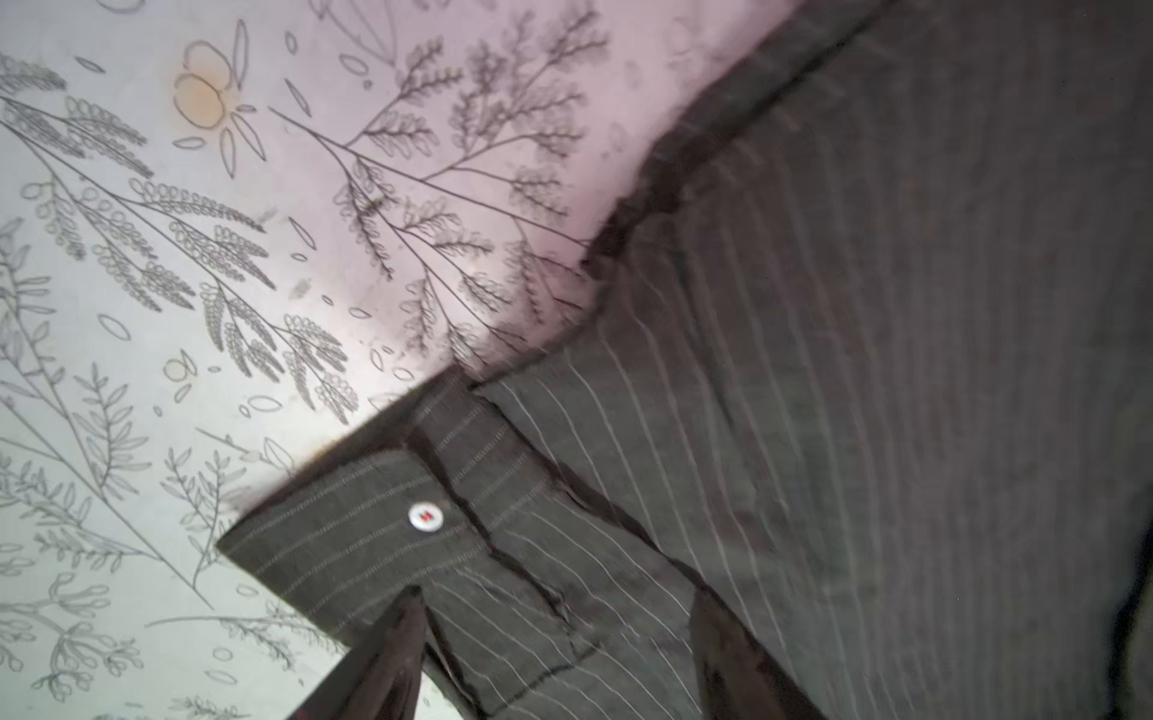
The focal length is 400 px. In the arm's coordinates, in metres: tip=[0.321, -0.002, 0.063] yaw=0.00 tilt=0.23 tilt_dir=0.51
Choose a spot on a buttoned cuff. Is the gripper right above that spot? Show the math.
Buttoned cuff: pixel (349, 536)
Going straight down, the gripper lands at: (529, 485)
Gap right in the image ≈ -0.061 m
Gap up in the image ≈ -0.014 m
Image right, in the arm's axes = (cos(yaw), sin(yaw)) = (cos(0.00), sin(0.00)) = (1.000, 0.000)
Image up, in the arm's axes = (-sin(yaw), cos(yaw)) = (0.000, 1.000)
Move = gap right * image right + gap up * image up = -0.061 * (1.000, 0.000) + (-0.014) * (0.000, 1.000) = (-0.061, -0.014) m
New position = tip + move = (0.321, -0.002) + (-0.061, -0.014) = (0.260, -0.016) m
Length of the move = sqrt((-0.061)^2 + (-0.014)^2) = 0.063 m
Lined up (within 0.02 m)? 0.063 >= 0.02, so no
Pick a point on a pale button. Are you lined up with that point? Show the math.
Pale button: pixel (425, 516)
Going straight down, the gripper lands at: (529, 485)
Gap right in the image ≈ -0.035 m
Gap up in the image ≈ -0.008 m
Image right, in the arm's axes = (cos(yaw), sin(yaw)) = (cos(0.00), sin(0.00)) = (1.000, 0.000)
Image up, in the arm's axes = (-sin(yaw), cos(yaw)) = (0.000, 1.000)
Move = gap right * image right + gap up * image up = -0.035 * (1.000, 0.000) + (-0.008) * (0.000, 1.000) = (-0.035, -0.008) m
New position = tip + move = (0.321, -0.002) + (-0.035, -0.008) = (0.286, -0.010) m
Length of the move = sqrt((-0.035)^2 + (-0.008)^2) = 0.036 m
Lined up (within 0.02 m)? 0.036 >= 0.02, so no
